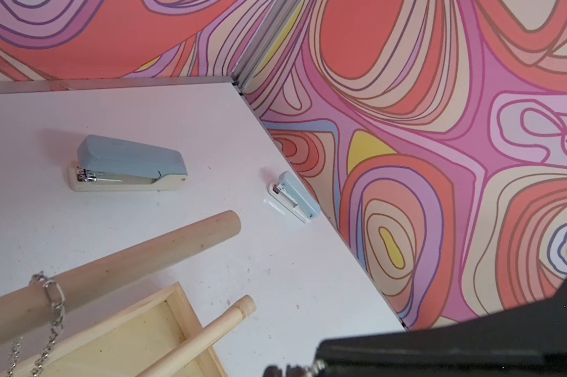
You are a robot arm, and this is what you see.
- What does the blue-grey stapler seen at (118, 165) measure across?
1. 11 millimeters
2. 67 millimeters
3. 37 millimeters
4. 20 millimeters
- 2
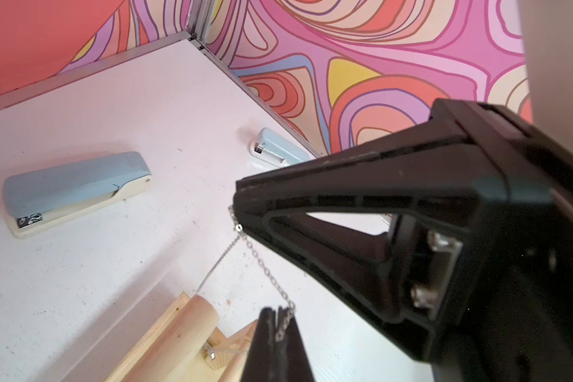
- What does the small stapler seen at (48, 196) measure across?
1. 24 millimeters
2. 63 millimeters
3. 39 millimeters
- 2
